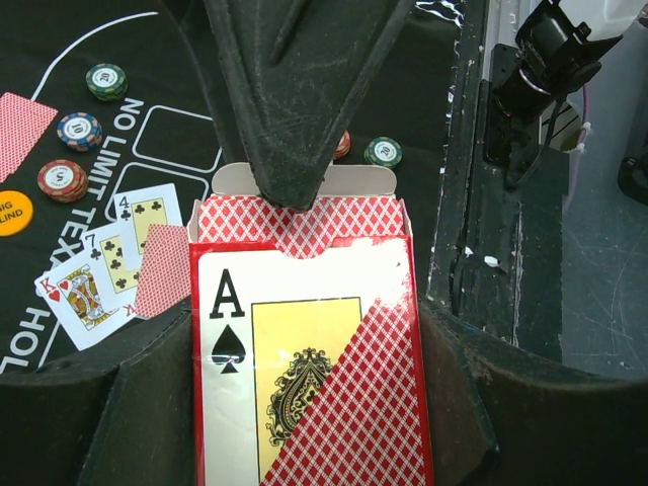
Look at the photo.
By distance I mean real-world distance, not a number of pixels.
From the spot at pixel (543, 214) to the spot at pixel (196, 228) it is 48.4 cm.
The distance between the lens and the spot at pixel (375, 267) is 11.5 cm.
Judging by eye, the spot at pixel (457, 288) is 44.1 cm from the camera.
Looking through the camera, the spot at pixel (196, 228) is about 11.3 cm away.
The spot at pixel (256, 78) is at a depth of 9.3 cm.
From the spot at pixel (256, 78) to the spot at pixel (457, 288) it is 39.7 cm.
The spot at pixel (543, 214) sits 48.2 cm from the camera.
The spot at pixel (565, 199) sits 49.4 cm from the camera.
